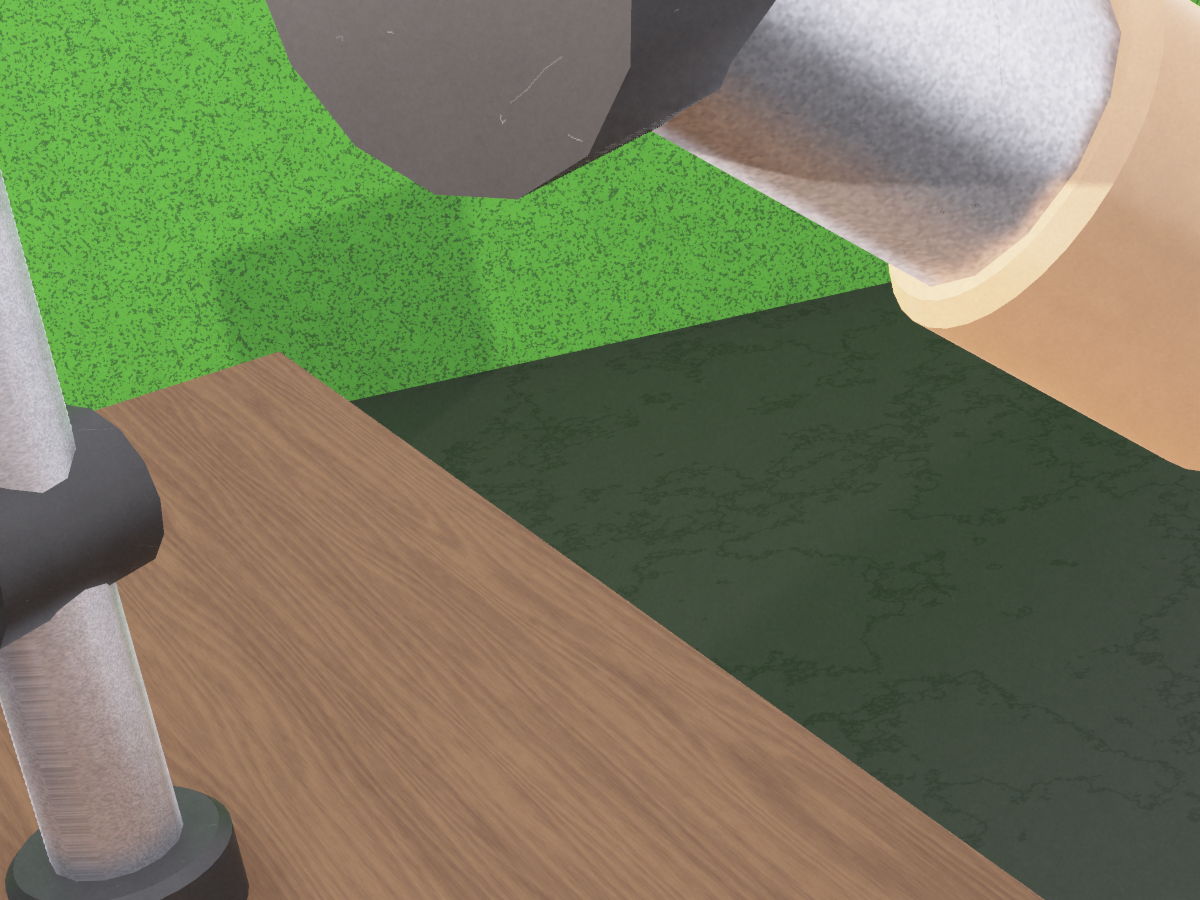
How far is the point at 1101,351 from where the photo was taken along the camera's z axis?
30.7cm

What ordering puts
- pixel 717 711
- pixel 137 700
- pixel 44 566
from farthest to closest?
pixel 717 711
pixel 137 700
pixel 44 566

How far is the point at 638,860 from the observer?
2.601 feet

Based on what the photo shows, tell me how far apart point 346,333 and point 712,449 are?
0.704m

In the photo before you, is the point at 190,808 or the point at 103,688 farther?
the point at 190,808

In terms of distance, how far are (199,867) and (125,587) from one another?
13.14 inches

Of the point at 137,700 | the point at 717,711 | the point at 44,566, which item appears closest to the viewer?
the point at 44,566

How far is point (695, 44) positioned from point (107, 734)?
543 mm

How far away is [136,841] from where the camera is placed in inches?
30.43

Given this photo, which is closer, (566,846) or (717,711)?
(566,846)

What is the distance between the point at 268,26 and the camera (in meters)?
3.300

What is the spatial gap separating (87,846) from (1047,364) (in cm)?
53.8

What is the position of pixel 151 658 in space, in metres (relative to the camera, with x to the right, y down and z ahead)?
(-0.206, 0.096, 1.008)

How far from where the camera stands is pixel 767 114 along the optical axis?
0.942 feet

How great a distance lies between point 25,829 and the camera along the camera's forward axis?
0.885 m

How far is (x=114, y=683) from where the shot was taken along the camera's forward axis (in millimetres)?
755

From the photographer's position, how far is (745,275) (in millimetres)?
3583

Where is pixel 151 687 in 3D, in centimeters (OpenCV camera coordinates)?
(-20.1, 10.6, 98.2)

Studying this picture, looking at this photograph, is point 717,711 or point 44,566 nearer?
point 44,566

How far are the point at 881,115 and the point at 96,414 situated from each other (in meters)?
0.511

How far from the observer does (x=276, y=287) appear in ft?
11.309

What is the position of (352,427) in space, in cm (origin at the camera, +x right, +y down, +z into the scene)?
(-13.9, -1.3, 123.5)

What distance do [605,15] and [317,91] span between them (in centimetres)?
5.2
